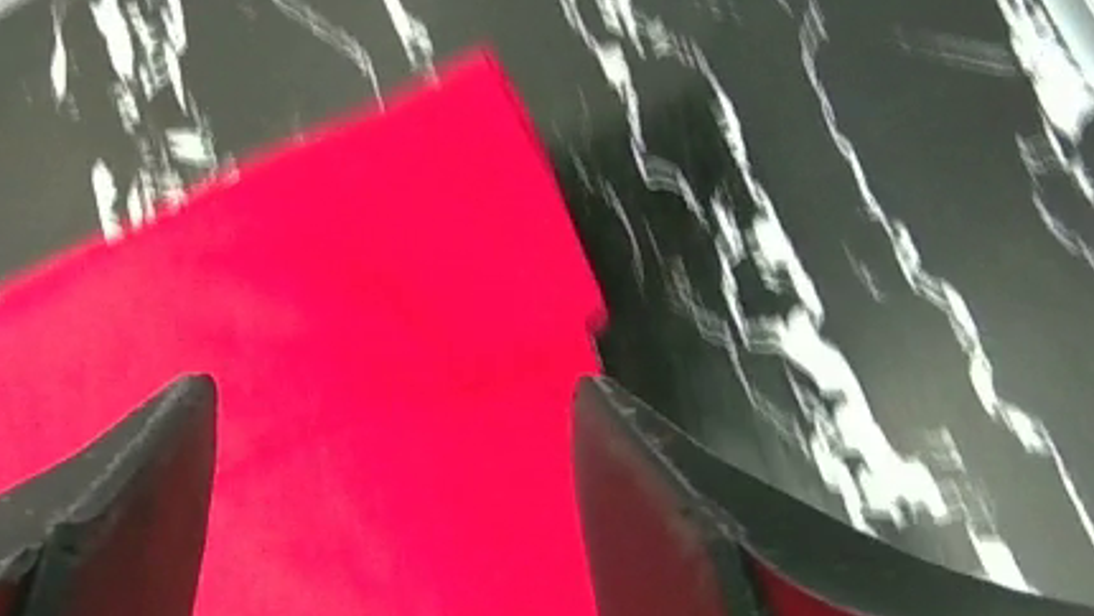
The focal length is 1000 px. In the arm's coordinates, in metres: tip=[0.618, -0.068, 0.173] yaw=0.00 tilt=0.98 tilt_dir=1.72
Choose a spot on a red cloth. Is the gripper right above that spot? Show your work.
Red cloth: at (382, 296)
Going straight down, the gripper lands at: (509, 382)
Gap right in the image ≈ -0.038 m
Gap up in the image ≈ 0.026 m
Image right, in the arm's axes = (cos(yaw), sin(yaw)) = (cos(0.00), sin(0.00)) = (1.000, 0.000)
Image up, in the arm's axes = (-sin(yaw), cos(yaw)) = (0.000, 1.000)
Move = gap right × image right + gap up × image up = -0.038 × (1.000, 0.000) + 0.026 × (0.000, 1.000) = (-0.038, 0.026) m
Goal = tip + move = (0.618, -0.068) + (-0.038, 0.026) = (0.580, -0.042) m
Length of the move = √((-0.038)² + 0.026²) = 0.046 m
Lined up (within 0.02 m)? 0.046 ≥ 0.02, so no
